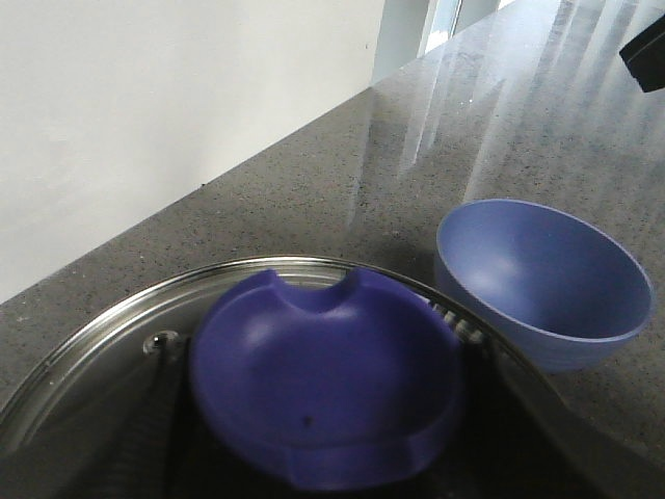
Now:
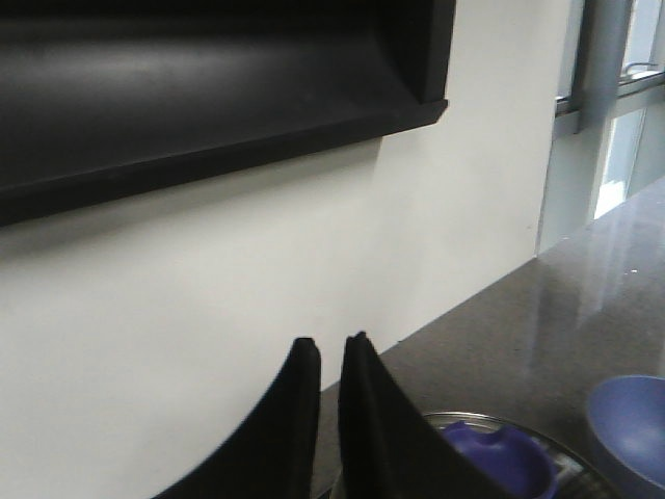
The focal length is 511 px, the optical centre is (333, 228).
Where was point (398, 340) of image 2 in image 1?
[202, 183]
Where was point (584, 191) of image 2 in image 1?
[412, 36]
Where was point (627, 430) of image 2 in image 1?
[478, 264]
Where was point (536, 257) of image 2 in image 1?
[371, 86]
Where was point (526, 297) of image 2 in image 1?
[359, 129]
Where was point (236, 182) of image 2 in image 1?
out of view
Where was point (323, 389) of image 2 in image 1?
[84, 253]
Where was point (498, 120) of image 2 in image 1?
out of view
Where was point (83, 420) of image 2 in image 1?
out of view
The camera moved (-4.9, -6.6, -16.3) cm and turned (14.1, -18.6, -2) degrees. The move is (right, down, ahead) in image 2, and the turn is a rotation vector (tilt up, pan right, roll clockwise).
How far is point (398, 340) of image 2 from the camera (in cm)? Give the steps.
Match in image 1: (202, 183)
Lens distortion: small
Without the rotation = (202, 183) rotated by (-14.1, 18.6, 2) degrees = (371, 309)
Parallax in y = 309 − 340 = -31 px
Pixels from centre = 309 − 228 = 81 px
Depth = (focal length × move down − pixels from centre × move ahead) ÷ parallax = (511 × (-6.6) − 81 × (-16.3)) ÷ (-31) = (-3372.6 − (-1320.3)) ÷ (-31) = -2052.3 ÷ (-31) = 66.2 cm
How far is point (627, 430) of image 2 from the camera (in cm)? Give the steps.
Match in image 1: (478, 264)
Lens distortion: small
Without the rotation = (478, 264) rotated by (-14.1, 18.6, 2) degrees = (695, 424)
Parallax in x = 695 − 627 = 68 px
Pixels from centre = 695 − 333 = 362 px
Depth = (focal length × move right − pixels from centre × move ahead) ÷ parallax = (511 × (-4.9) − 362 × (-16.3)) ÷ 68 = (-2503.9 − (-5900.6)) ÷ 68 = 3396.7 ÷ 68 = 50.0 cm
